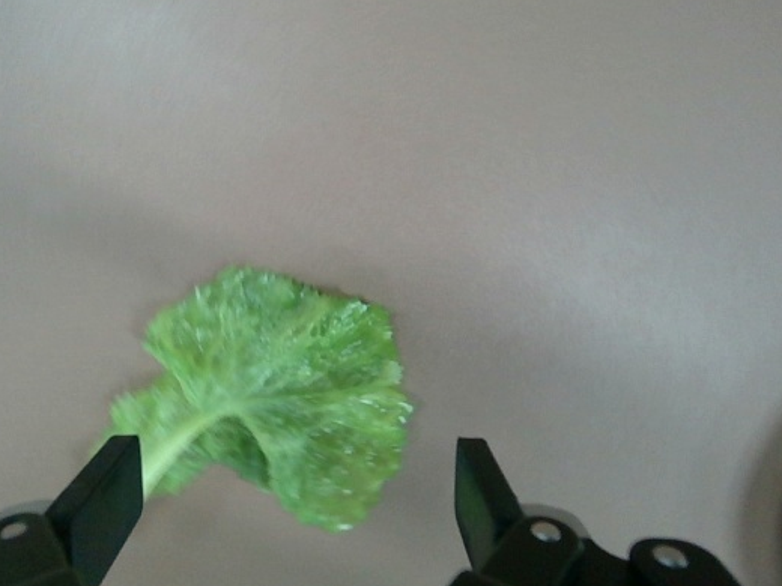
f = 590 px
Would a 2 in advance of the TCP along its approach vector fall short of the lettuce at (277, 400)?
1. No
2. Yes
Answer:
2. Yes
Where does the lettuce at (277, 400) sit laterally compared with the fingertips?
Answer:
0.6 in to the left.
